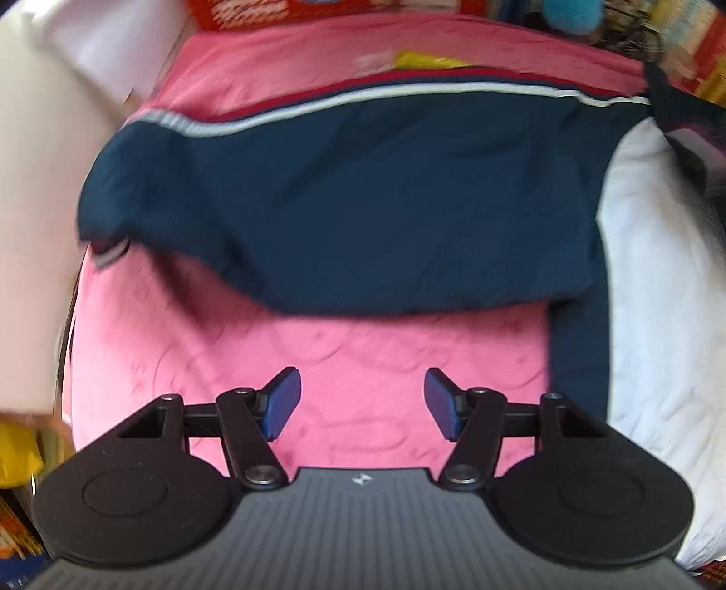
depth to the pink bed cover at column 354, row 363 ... 17.7 cm.
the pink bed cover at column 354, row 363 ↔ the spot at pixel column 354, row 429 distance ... 3.5 cm.
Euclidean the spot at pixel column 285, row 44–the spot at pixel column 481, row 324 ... 30.0 cm.
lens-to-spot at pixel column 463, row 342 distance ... 17.8 cm.
